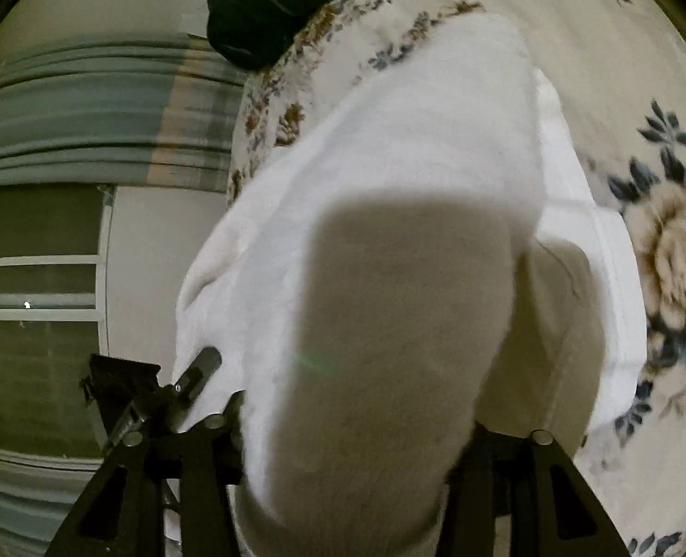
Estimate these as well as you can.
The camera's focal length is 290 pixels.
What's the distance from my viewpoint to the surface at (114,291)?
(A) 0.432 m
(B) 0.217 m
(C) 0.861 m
C
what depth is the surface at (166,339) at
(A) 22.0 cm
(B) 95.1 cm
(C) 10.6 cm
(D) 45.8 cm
B
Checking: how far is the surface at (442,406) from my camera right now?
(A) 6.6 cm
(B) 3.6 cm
A
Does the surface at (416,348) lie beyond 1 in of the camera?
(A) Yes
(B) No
A
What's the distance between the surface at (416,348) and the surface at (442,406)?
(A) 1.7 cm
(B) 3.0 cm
A
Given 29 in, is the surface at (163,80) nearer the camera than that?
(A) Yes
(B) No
B
